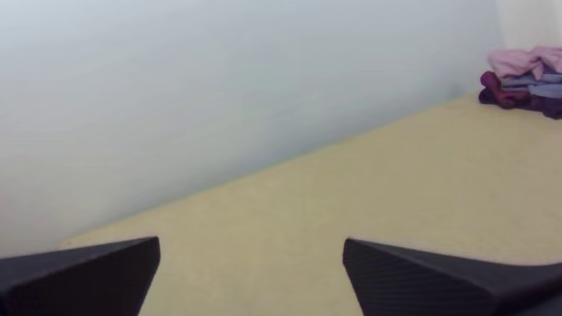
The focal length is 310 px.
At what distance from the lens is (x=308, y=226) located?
0.346m

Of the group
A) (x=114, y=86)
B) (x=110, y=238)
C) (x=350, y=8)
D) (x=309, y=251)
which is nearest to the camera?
(x=309, y=251)

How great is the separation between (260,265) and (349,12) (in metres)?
0.572

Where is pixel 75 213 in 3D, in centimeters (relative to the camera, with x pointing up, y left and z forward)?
(-10.3, 38.4, 49.2)

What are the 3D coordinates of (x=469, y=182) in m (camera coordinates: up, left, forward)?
(-0.029, -0.244, 0.349)

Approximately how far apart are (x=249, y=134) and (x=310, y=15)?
0.909ft

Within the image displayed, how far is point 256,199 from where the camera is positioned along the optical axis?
43.2 cm

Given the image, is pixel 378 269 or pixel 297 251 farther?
pixel 297 251

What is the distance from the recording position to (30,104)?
0.420 meters

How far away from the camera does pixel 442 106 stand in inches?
26.06

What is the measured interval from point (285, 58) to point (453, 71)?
0.553m

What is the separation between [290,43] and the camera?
0.594 meters

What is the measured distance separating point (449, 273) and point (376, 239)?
0.254 m

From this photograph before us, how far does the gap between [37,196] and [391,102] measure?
2.630 ft

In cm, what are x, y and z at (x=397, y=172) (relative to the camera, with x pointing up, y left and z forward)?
(-1.9, -16.4, 41.9)

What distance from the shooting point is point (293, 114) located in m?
0.629

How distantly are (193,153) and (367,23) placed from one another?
48.2cm

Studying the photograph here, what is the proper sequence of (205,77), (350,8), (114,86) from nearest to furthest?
(114,86) < (205,77) < (350,8)

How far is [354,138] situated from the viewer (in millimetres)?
581

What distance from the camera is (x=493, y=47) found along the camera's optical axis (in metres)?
0.890

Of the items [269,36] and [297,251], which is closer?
[297,251]

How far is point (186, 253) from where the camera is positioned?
33.8cm

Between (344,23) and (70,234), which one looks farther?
(344,23)
